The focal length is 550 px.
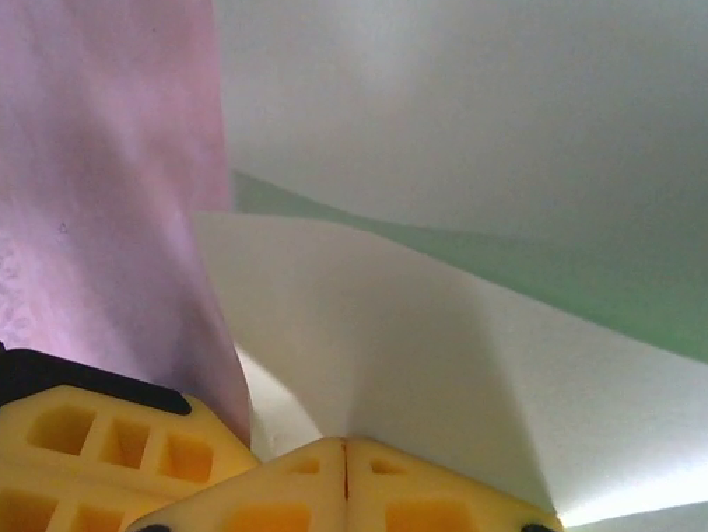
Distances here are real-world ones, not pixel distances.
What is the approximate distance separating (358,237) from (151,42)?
6.2 centimetres

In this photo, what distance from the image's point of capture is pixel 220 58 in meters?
0.092

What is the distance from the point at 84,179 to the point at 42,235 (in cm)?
5.2

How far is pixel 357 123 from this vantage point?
75 millimetres

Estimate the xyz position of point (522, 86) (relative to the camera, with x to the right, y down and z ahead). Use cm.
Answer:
(1.8, -1.9, 5.9)

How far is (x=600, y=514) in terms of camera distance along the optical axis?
0.215 ft

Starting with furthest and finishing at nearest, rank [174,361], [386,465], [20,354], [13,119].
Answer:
[13,119] > [174,361] > [20,354] > [386,465]

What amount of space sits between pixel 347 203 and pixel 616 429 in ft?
0.145

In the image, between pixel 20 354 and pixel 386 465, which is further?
pixel 20 354

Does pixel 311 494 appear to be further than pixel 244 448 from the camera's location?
No

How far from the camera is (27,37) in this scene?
0.484 feet

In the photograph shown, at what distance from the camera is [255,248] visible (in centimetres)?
9.8

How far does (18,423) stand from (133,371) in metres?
0.058

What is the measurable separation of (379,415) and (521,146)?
0.153ft

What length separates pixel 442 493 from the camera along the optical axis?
0.235ft

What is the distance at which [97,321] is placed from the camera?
167mm

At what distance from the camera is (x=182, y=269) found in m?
0.121

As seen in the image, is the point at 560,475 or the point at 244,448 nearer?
the point at 560,475

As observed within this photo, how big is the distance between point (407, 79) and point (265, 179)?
3.3 cm

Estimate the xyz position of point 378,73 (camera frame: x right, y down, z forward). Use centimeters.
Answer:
(0.3, -2.5, 7.1)

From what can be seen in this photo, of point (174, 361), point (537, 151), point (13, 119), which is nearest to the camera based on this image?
point (537, 151)

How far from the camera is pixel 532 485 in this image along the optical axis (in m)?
0.070

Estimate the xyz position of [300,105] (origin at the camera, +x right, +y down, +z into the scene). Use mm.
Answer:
(-8, -24, 82)
